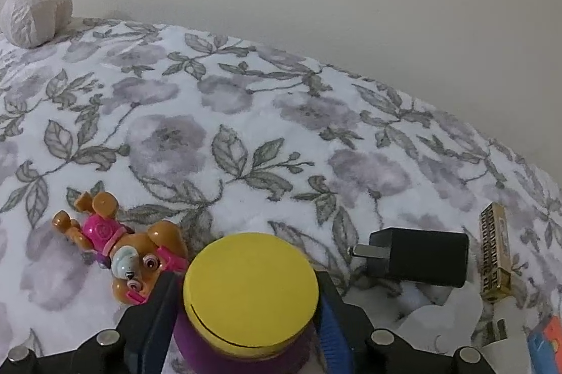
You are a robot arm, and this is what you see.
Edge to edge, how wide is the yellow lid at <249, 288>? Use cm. The yellow lid at <249, 288>: about 4.3 cm.
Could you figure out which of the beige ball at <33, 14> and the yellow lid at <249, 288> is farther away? The more distant is the beige ball.
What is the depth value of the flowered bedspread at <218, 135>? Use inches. Around 9.1 in.
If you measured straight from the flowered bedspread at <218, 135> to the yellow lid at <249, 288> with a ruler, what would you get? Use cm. Around 15.3 cm.
